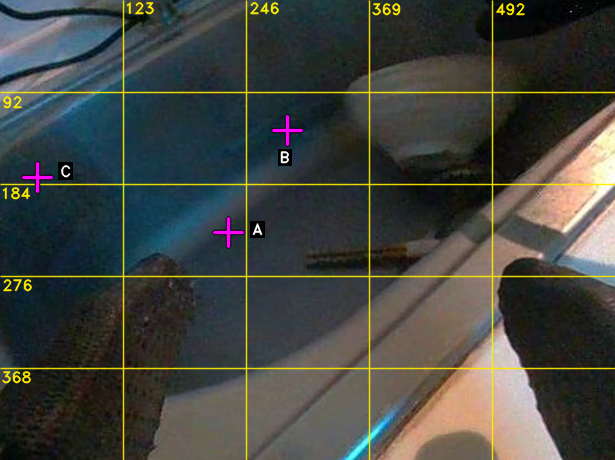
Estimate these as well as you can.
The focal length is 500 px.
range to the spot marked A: 47.6 centimeters
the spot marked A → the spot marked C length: 17.2 centimeters
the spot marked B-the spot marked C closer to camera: the spot marked C
